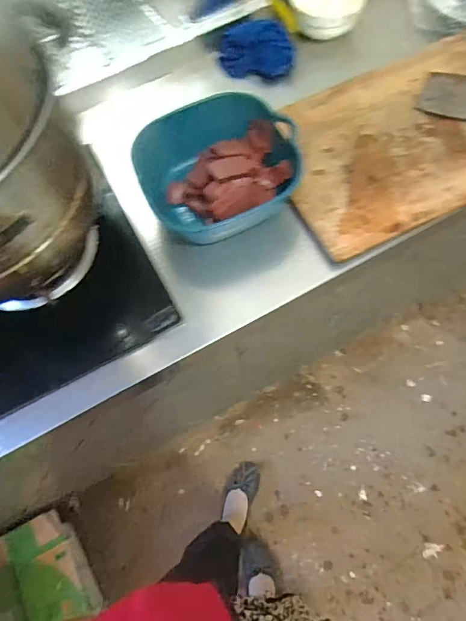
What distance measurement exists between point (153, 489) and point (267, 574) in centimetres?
40.7

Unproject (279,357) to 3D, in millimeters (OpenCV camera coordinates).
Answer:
(150, 150, 1344)

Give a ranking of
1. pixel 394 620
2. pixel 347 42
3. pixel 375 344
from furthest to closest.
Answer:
pixel 375 344, pixel 394 620, pixel 347 42

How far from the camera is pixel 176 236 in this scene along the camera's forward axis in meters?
0.714

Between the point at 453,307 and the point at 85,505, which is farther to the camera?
the point at 453,307

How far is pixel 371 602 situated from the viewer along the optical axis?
1118 millimetres

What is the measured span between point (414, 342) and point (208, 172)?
102.6 cm

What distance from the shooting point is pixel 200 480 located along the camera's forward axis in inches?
51.16

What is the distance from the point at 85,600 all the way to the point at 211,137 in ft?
3.620

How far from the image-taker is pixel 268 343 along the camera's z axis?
4.388ft

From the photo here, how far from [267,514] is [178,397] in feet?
1.425

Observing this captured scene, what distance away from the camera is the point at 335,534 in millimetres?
1197

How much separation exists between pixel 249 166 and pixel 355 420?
930 millimetres

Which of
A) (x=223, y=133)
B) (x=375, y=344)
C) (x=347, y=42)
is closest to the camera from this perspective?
(x=223, y=133)

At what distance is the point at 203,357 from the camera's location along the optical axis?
1338mm

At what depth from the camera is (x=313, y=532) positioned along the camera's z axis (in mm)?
1201

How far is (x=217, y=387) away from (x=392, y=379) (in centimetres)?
56.5

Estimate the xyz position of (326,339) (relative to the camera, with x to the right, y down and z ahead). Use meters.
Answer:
(0.303, 0.093, 1.358)

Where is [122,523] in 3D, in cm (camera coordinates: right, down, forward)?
(-32.9, 63.4, 124.2)

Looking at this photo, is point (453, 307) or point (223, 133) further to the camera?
point (453, 307)

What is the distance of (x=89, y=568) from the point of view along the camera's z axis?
1.175m

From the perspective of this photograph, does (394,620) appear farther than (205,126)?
Yes

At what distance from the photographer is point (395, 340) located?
140.0 centimetres
